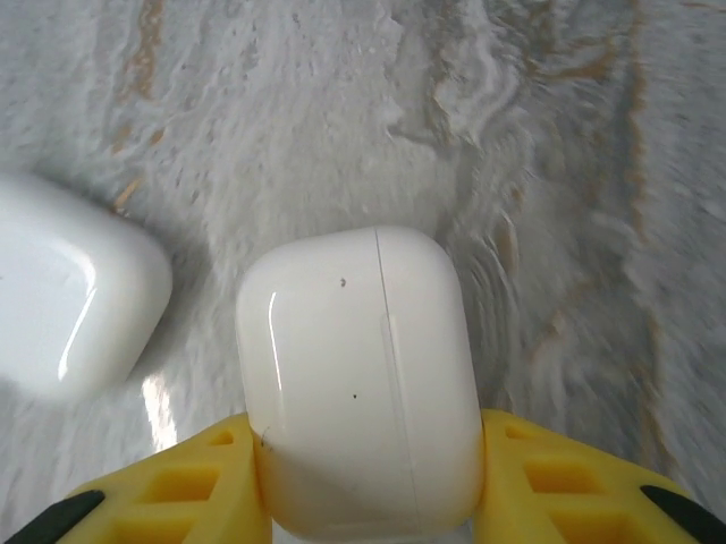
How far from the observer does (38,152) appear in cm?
11.8

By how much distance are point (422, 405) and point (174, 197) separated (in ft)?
0.280

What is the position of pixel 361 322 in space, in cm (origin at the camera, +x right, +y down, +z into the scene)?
(-0.1, 0.8, 7.4)

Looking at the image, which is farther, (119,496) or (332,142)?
(332,142)

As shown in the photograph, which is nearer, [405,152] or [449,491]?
[449,491]

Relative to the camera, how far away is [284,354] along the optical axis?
7.5 centimetres

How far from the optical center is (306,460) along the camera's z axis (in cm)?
7.7

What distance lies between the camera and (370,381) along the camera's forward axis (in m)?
0.073

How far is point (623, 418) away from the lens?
113 millimetres

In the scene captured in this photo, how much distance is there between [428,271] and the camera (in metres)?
0.074

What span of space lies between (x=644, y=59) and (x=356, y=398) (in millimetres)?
118

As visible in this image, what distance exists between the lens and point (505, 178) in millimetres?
116

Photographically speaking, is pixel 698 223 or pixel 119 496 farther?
pixel 698 223

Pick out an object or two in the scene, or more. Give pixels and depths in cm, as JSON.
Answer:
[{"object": "white charging case", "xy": [357, 385], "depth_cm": 7.4}]

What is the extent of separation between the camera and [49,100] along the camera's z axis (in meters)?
0.118

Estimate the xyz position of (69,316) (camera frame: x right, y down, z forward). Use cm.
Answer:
(-6.5, 1.0, 9.6)

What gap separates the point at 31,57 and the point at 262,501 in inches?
5.18

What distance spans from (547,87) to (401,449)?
0.328ft
